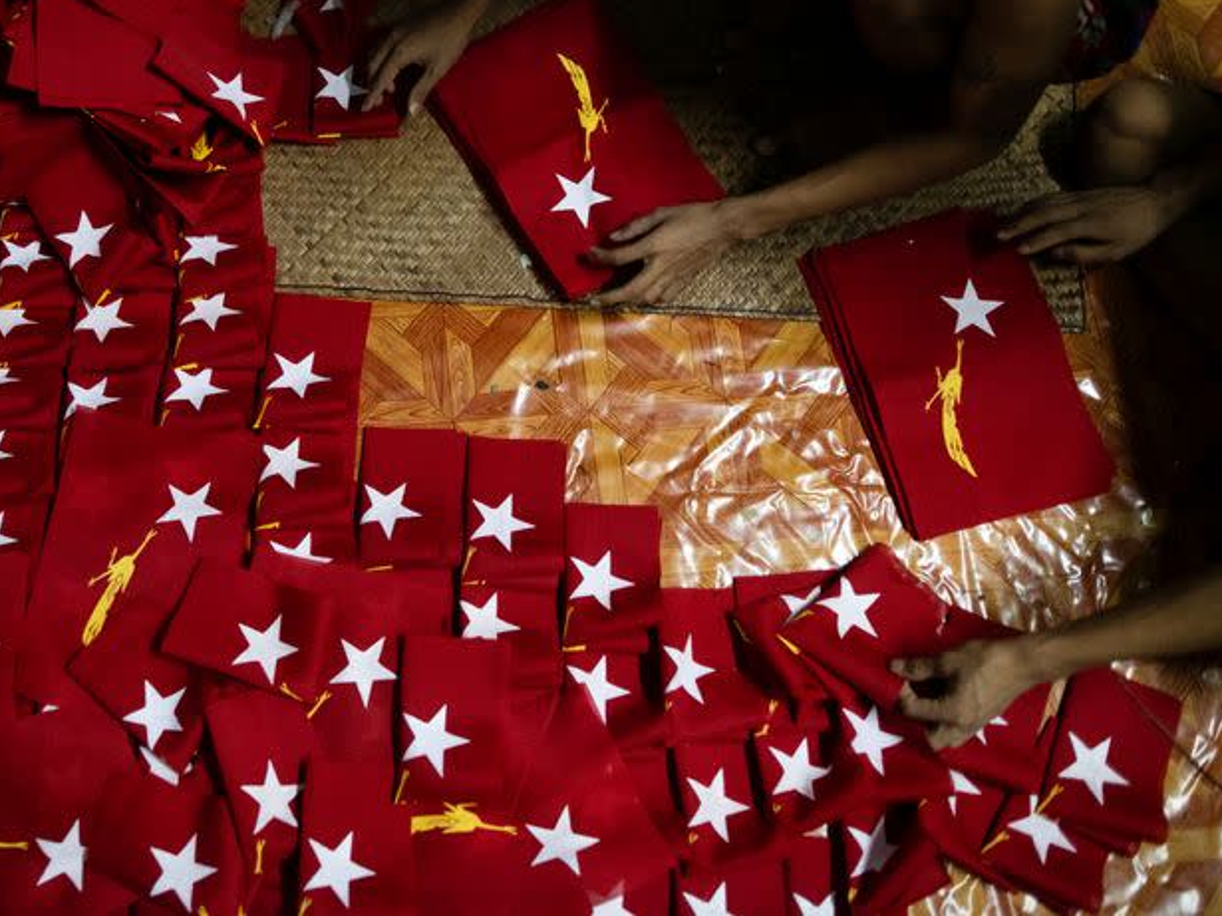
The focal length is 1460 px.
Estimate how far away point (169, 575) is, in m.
1.351
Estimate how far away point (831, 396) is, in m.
1.489
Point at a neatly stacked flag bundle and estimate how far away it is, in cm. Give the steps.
Position in the image: (956, 374)
Edge pixels: (877, 235), (1036, 509)
Size in the image = √((1036 - 877)² + (509 - 235)²) = 317 px
Physical size ≈ 32.0 cm
Distance = focal length × physical size / size in the image = 1460 × 32.0 / 317 = 147.4 cm
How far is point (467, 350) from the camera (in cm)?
149.2
